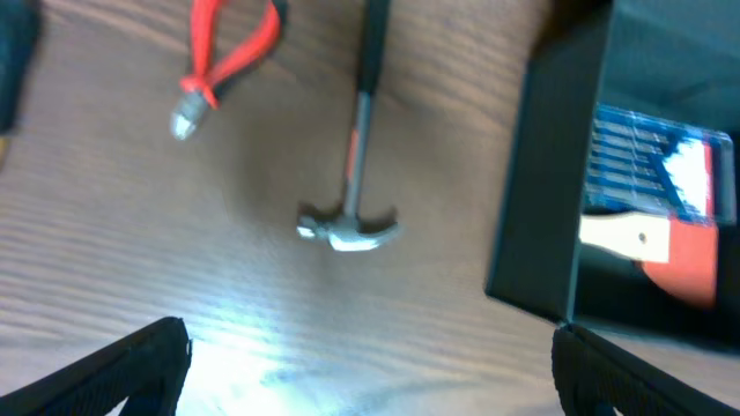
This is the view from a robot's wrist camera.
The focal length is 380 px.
Query: Which way, right or left, should the view swing so the shot moves off the hammer at [335, 227] and onto the screwdriver at [24, 19]?
Result: Left.
Query: After rotating the image 180 degrees, does the hammer at [335, 227] appear to the left of the screwdriver at [24, 19]?
Result: Yes.
